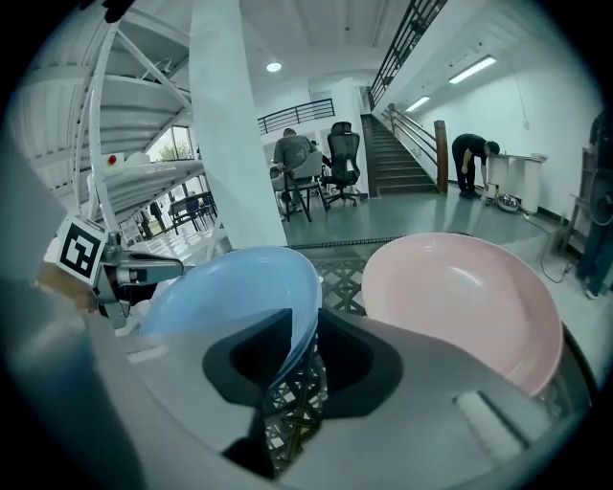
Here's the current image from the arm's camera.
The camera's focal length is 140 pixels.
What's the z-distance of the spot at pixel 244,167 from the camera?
0.590 meters.
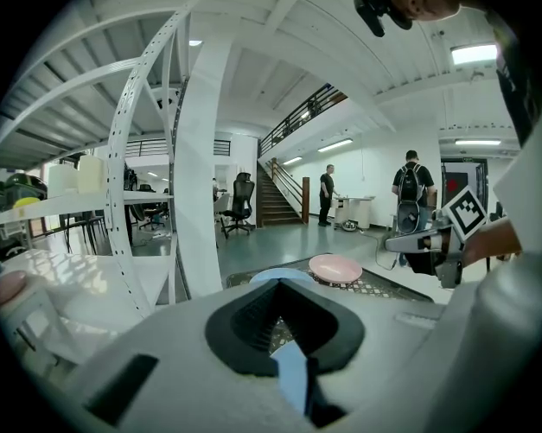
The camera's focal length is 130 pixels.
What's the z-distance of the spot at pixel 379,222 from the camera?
2.706 meters.
